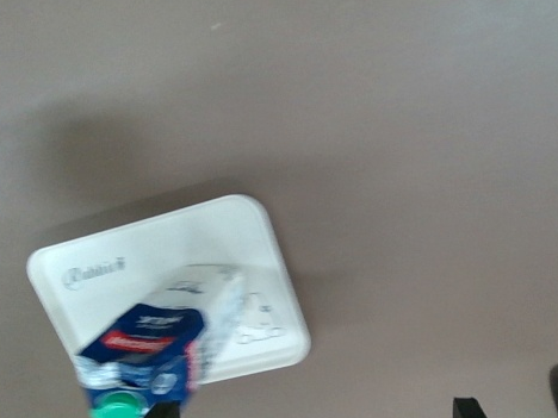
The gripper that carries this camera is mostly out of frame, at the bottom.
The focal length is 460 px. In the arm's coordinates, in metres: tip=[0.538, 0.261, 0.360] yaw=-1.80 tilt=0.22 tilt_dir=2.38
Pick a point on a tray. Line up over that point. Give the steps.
Tray: at (249, 262)
Spot straight below the gripper: (370, 197)
Offset right in the image ≈ -0.137 m
Offset up in the image ≈ -0.075 m
Image right, in the arm's axes = (cos(yaw), sin(yaw)) = (cos(-1.80), sin(-1.80)) = (-0.227, -0.974)
Image up, in the arm's axes = (-sin(yaw), cos(yaw)) = (0.974, -0.227)
Move = offset right × image right + offset up × image up = -0.137 × (-0.227, -0.974) + (-0.075) × (0.974, -0.227) = (-0.042, 0.150) m
New position = tip + move = (0.538, 0.261) + (-0.042, 0.150) = (0.496, 0.411) m
Length of the move = √((-0.042)² + 0.150²) = 0.156 m
Lined up to begin with (within 0.02 m)? 0.156 ≥ 0.02, so no
